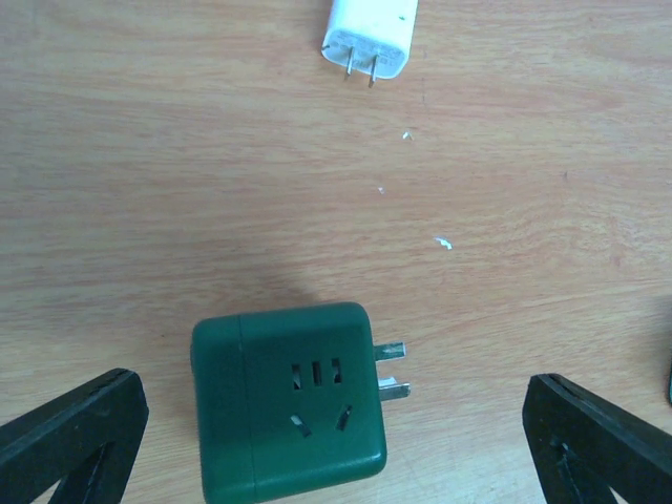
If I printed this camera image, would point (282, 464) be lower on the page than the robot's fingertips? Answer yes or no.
yes
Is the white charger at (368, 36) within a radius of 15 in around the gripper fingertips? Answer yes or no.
yes
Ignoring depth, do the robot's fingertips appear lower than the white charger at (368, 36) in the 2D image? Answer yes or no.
yes
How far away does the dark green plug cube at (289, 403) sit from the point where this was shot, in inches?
5 in
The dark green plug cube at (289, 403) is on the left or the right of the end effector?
left
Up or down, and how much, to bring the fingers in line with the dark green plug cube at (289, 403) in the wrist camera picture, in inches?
down 1 in
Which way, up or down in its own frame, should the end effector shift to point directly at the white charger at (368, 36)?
up
